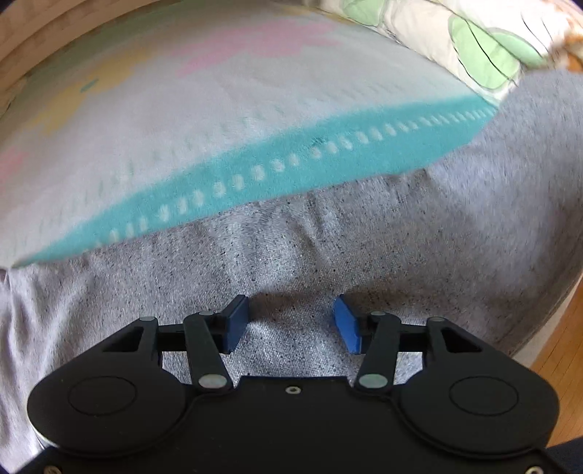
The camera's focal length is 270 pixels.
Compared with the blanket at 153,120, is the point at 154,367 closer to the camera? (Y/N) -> Y.
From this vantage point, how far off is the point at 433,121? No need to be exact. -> About 28 cm.
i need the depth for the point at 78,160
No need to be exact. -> It's about 25 cm away.
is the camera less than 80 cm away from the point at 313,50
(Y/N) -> Y.
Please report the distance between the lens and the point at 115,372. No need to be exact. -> Around 6 cm.
